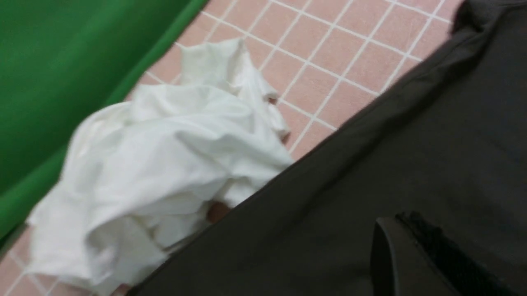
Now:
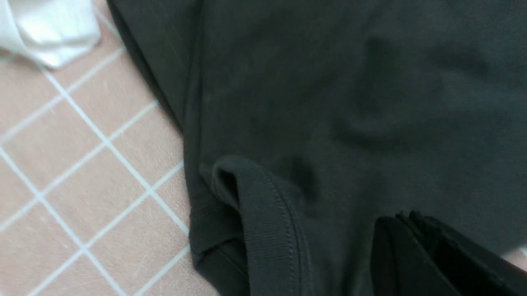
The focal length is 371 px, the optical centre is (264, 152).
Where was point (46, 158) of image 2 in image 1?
out of view
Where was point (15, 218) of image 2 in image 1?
out of view
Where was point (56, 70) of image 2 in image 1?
out of view
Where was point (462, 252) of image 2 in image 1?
on the gripper
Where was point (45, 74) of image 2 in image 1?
out of view
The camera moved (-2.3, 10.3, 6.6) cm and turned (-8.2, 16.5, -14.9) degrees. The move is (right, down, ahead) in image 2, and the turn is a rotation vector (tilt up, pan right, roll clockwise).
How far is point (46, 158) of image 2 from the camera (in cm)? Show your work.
In image 1: out of view, so can't triangulate
Estimated depth: about 21.6 cm
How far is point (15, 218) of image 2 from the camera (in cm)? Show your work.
In image 1: out of view, so can't triangulate
Estimated depth: about 20.8 cm
